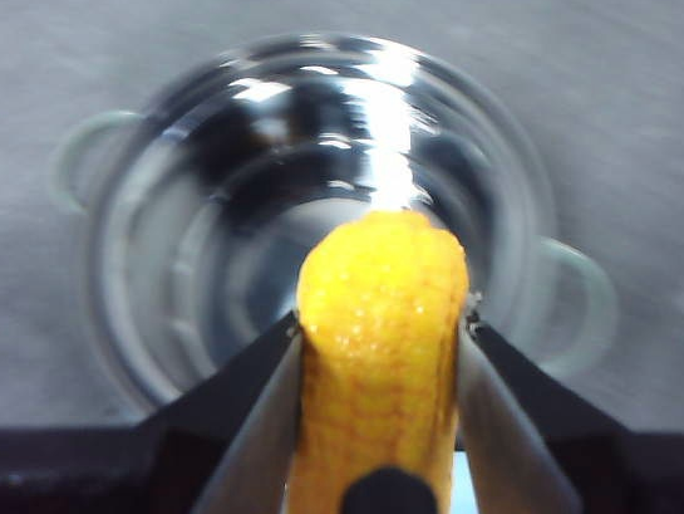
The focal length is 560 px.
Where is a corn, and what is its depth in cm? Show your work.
Pixel: (383, 284)
Endpoints: (304, 361), (453, 368)
Apparent size = sqrt((453 - 304)**2 + (368 - 361)**2) = 149 px
True size ~ 3.1 cm
Depth = focal length * true size / apparent size = 560 * 3.1 / 149 = 11.7 cm
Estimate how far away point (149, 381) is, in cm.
26.3
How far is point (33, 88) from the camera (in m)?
0.49
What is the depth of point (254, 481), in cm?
9.2
